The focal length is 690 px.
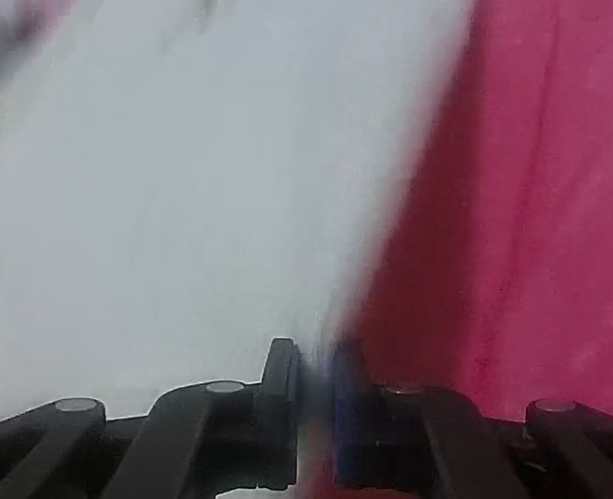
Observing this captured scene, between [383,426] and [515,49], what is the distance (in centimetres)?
16.1

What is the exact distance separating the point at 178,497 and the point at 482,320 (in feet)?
0.41

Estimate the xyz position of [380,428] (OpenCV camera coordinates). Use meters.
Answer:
(0.010, 0.024, 0.092)

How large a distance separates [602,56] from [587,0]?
2.6 cm

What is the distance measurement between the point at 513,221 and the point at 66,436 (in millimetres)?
140

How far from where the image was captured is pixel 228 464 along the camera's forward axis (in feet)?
0.30

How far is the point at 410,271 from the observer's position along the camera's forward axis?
0.633 feet

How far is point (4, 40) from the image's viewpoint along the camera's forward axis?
0.73 metres

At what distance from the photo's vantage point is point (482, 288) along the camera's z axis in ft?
0.60

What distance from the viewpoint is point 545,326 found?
0.17 metres

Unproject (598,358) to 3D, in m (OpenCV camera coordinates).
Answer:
(0.069, 0.027, 0.153)

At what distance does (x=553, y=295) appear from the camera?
0.551 ft

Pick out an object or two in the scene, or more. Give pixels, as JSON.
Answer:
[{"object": "sweater", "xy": [228, 111]}]

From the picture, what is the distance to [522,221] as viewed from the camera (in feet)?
0.60

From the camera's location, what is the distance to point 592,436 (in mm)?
80
